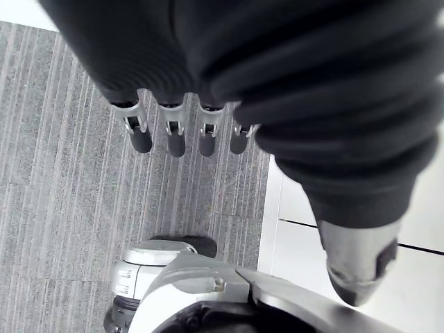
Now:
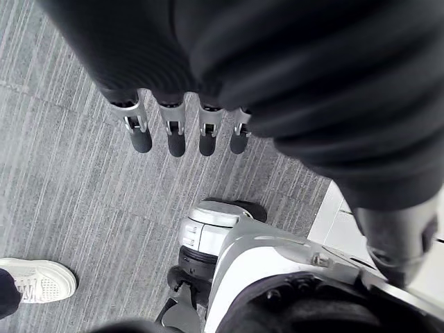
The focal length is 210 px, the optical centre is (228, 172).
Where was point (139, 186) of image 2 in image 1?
[70, 246]
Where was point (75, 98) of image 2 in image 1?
out of view
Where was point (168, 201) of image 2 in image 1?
[109, 253]
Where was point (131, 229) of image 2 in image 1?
[70, 299]
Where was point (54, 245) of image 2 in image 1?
out of view
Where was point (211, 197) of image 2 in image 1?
[156, 236]
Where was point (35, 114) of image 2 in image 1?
out of view
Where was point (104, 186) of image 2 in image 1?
[24, 257]
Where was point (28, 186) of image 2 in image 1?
out of view
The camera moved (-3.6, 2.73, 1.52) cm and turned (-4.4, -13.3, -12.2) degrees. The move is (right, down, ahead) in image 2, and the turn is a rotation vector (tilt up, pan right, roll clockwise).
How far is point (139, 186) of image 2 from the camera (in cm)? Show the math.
Same point in image 1: (70, 246)
Lens distortion: small
With the camera's turn undone = (70, 246) rotated by (4.4, 13.3, 12.2) degrees = (129, 195)
Shift in x = 129 - 139 = -10 px
Pixels from centre = 129 - 228 = -99 px
Depth = (focal length × move right - pixels from centre × move ahead) / shift = (210 × (-3.6) - (-99) × 1.52) / (-10) = (-756 - (-150.48)) / (-10) = -605.52 / (-10) = 60.6 cm
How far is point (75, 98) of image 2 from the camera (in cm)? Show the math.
Same point in image 1: out of view, so can't triangulate
Depth by eye ≈ 59.2 cm
